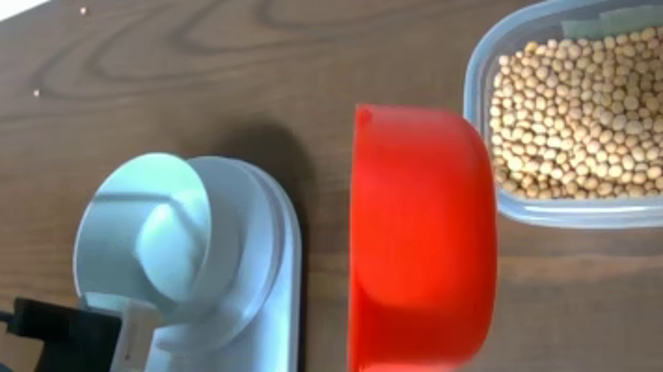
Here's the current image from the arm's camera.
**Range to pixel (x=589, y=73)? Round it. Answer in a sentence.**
From the viewpoint of this photo, pixel (x=589, y=73) is 32 centimetres away.

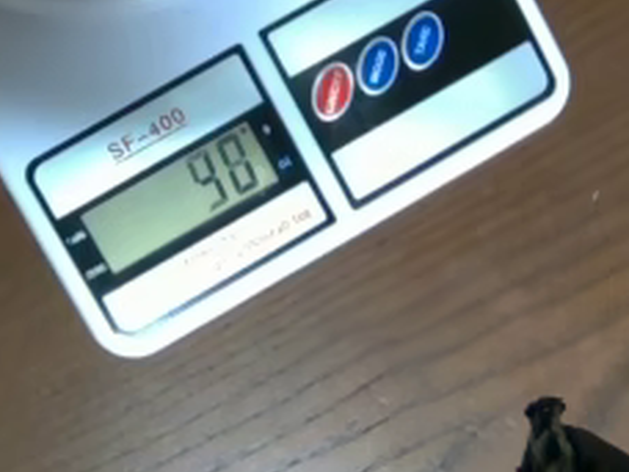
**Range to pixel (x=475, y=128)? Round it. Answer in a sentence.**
From the viewpoint of this photo, pixel (x=475, y=128) is 26 centimetres away.

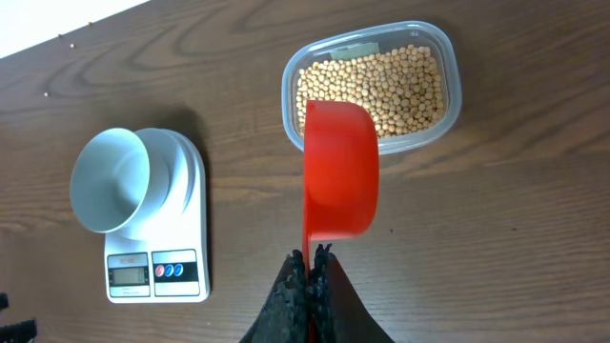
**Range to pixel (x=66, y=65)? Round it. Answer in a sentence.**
From the viewpoint of this photo, pixel (x=66, y=65) is 54 centimetres away.

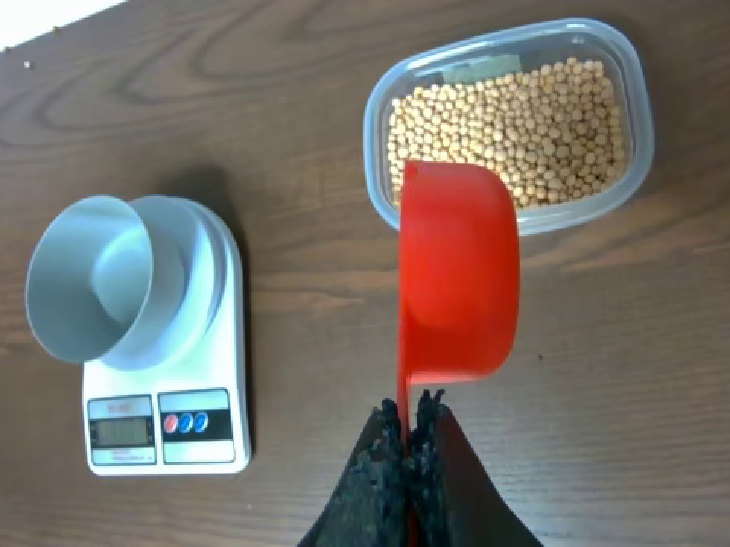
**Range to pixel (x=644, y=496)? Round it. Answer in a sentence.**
From the viewpoint of this photo, pixel (x=644, y=496) is 28 centimetres away.

